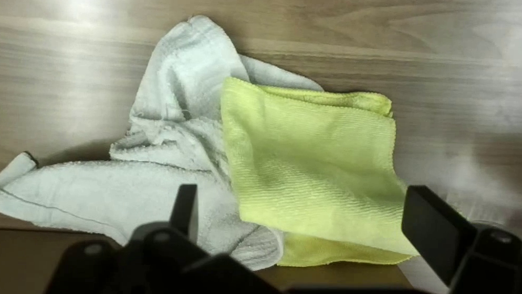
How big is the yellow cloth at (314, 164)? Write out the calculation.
True span ≈ 15.3 cm
Edge pixels: (302, 90), (331, 261)
Span in pixels = √((331 - 302)² + (261 - 90)²) = 173 px
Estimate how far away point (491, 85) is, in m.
0.33
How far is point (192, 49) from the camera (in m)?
0.28
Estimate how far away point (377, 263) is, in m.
0.34
